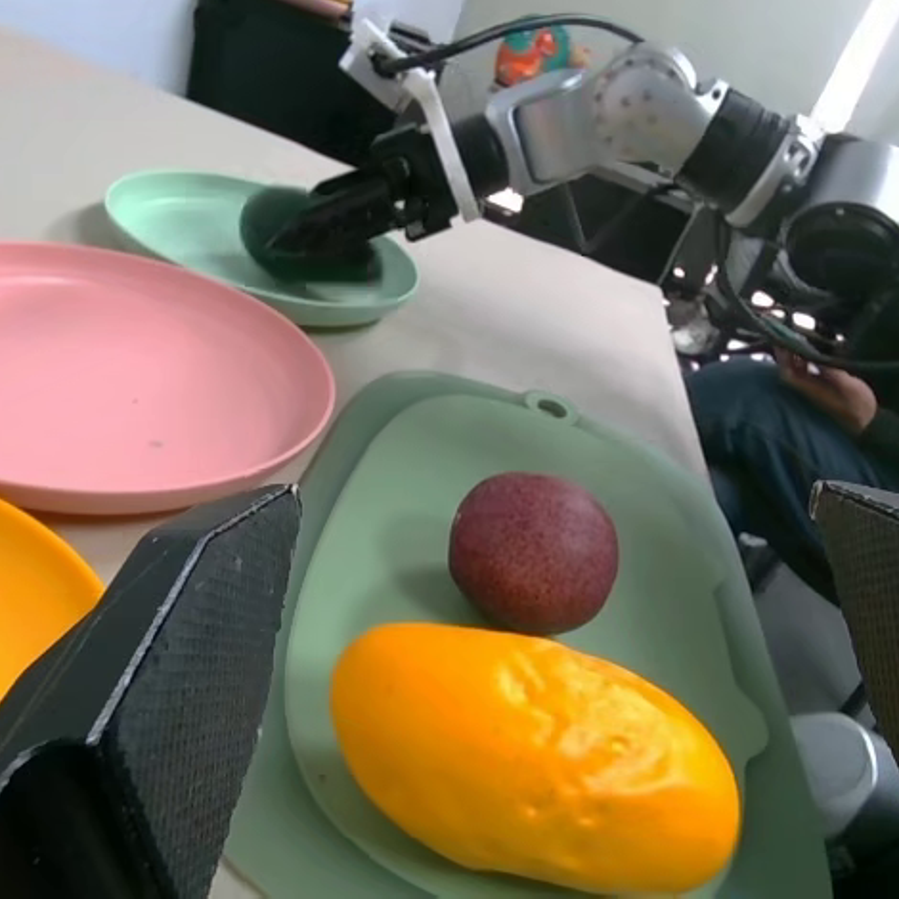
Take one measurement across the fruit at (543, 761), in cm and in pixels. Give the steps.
Actual span ~ 10.3 cm
Edge pixels: (333, 721), (739, 798)
Span in pixels = sqrt((739 - 333)**2 + (798 - 721)**2) = 413 px
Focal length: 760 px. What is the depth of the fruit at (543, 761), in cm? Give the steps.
Distance = focal length * actual span / span in pixels = 760 * 10.3 / 413 = 19.0 cm
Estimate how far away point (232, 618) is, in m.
0.078
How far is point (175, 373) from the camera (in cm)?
33.2
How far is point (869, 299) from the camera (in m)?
0.402
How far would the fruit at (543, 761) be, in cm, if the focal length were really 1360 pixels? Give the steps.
Distance = focal length * actual span / span in pixels = 1360 * 10.3 / 413 = 33.9 cm
